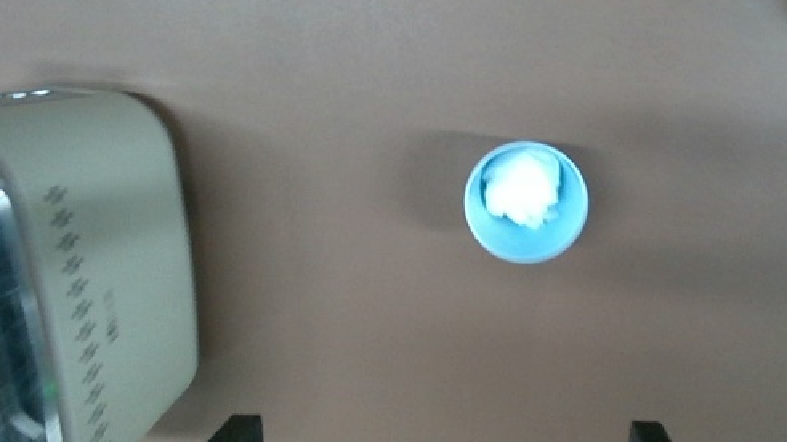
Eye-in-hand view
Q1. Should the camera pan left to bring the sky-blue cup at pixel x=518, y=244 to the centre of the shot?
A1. no

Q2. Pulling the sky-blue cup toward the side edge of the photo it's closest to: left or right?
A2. right

